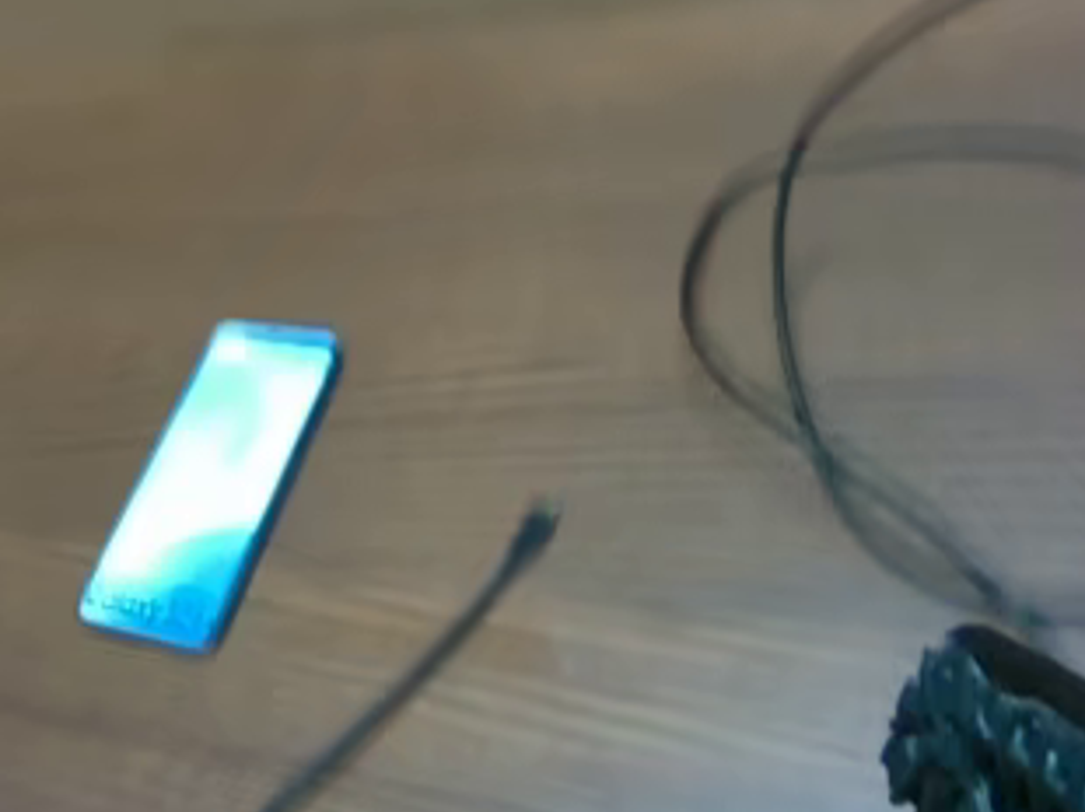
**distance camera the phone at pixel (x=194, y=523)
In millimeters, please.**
519 mm

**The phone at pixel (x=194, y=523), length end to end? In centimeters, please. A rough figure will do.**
17 cm

